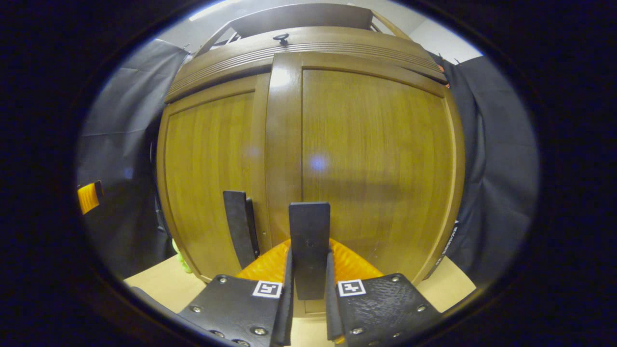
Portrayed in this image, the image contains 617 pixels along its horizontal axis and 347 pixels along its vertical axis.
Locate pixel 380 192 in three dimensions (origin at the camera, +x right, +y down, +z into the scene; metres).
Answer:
(0.080, 0.019, 0.160)

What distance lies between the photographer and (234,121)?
6.68 inches

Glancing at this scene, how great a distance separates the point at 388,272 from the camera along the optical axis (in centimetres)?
17.8

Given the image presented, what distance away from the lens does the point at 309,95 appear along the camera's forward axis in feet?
0.485

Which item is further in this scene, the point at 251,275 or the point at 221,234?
the point at 221,234

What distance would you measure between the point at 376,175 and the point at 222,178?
190 millimetres

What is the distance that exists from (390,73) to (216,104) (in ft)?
0.784

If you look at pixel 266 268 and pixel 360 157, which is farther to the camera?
pixel 360 157

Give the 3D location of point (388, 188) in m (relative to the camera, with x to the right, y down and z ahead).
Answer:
(0.090, 0.015, 0.159)

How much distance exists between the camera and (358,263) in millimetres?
93

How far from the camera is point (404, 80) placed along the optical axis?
0.132m

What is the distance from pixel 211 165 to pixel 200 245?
18.3cm

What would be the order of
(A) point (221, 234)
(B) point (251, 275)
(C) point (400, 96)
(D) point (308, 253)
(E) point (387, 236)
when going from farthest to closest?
(A) point (221, 234) → (E) point (387, 236) → (C) point (400, 96) → (D) point (308, 253) → (B) point (251, 275)

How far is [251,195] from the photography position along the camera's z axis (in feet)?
0.568

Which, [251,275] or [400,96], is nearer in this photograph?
[251,275]

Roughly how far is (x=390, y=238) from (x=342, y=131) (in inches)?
6.36

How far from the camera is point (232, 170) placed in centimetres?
17.9

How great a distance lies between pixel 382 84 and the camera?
0.139 metres

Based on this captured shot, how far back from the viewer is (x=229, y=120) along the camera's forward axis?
170 mm

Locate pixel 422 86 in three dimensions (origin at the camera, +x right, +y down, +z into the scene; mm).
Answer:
(154, -140, 130)

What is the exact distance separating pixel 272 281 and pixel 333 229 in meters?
0.111

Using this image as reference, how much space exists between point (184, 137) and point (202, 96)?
0.268 feet

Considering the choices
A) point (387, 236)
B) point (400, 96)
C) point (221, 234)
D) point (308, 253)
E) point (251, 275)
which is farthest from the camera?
point (221, 234)
